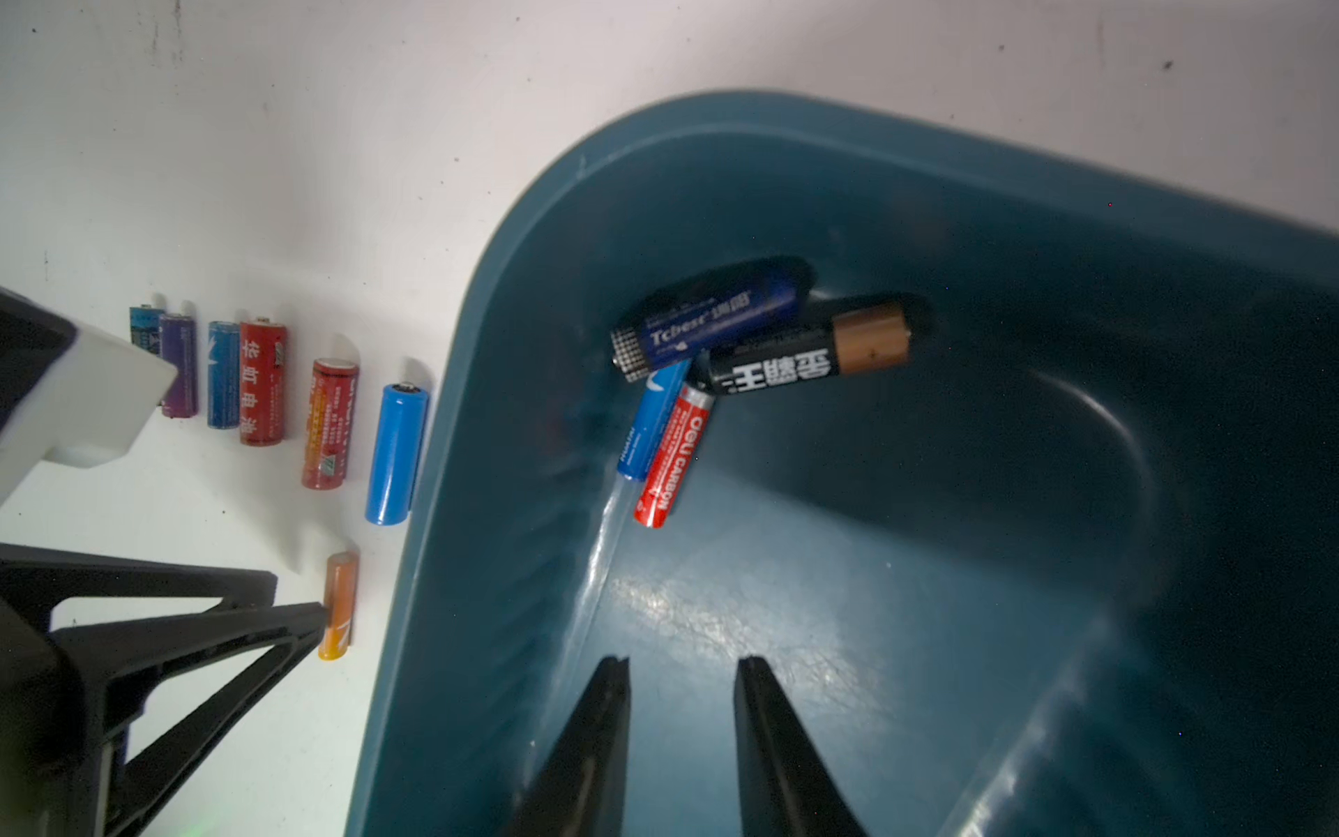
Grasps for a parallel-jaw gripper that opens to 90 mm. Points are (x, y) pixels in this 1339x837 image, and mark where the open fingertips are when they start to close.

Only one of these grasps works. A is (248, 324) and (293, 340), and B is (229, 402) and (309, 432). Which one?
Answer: A

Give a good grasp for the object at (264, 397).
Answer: [[262, 482], [274, 276]]

